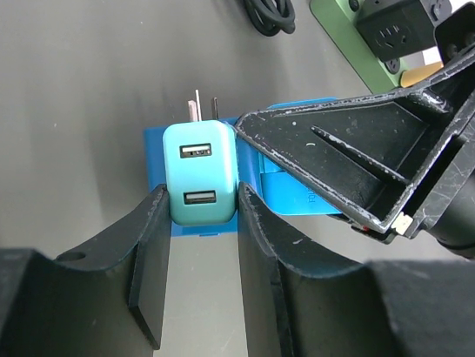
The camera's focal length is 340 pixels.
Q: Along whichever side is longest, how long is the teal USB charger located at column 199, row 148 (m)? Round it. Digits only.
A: 0.04
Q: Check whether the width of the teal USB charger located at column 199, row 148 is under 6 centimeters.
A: yes
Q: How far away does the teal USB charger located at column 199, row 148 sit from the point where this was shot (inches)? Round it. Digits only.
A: 5
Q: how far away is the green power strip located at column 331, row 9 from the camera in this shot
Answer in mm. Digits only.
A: 346
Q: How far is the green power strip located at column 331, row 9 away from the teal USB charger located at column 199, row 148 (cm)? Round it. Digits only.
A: 29
